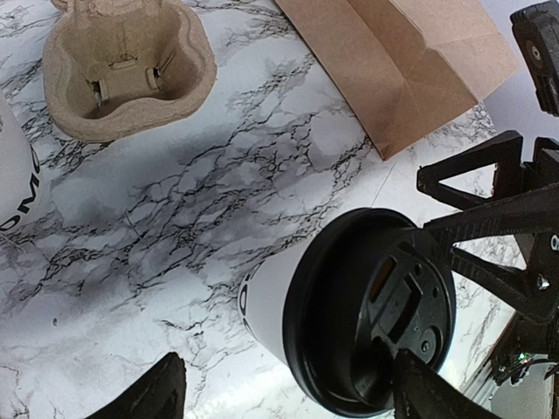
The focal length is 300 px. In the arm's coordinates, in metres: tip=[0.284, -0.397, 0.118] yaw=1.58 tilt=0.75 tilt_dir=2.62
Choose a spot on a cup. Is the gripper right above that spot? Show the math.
Cup: at (360, 292)
Where the gripper would land: (287, 368)
Offset right in the picture ≈ 0.017 m
Offset up in the picture ≈ 0.027 m
Picture right, in the arm's axes = (cos(yaw), sin(yaw)) = (cos(1.58), sin(1.58)) = (-0.009, 1.000)
Picture up, in the arm's axes = (-sin(yaw), cos(yaw)) = (-1.000, -0.009)
Move = offset right × picture right + offset up × picture up = 0.017 × (-0.009, 1.000) + 0.027 × (-1.000, -0.009) = (-0.027, 0.017) m
New position = tip + move = (0.284, -0.397) + (-0.027, 0.017) = (0.257, -0.380) m
Distance to move = √((-0.027)² + 0.017²) = 0.032 m
Lined up (within 0.02 m)? 0.032 ≥ 0.02, so no
